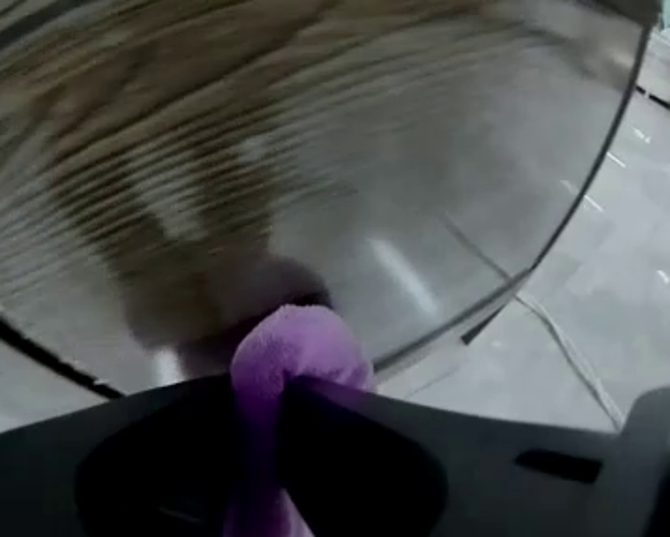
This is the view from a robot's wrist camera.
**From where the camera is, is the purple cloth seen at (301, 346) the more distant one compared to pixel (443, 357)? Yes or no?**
No

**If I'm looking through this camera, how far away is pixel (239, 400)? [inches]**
3.6 inches

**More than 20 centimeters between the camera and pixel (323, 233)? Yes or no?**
No

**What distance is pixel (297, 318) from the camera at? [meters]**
0.102 meters

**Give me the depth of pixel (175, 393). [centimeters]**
7.5 centimeters

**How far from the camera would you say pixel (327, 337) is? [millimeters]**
107 millimeters

